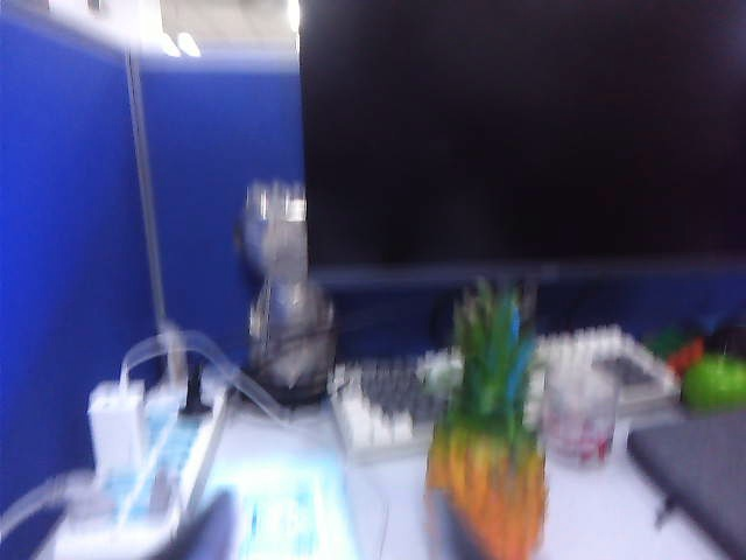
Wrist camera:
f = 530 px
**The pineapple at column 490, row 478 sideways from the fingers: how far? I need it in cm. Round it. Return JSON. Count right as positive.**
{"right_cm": 9}

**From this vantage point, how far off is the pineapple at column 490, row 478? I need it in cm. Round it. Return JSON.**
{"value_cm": 40}

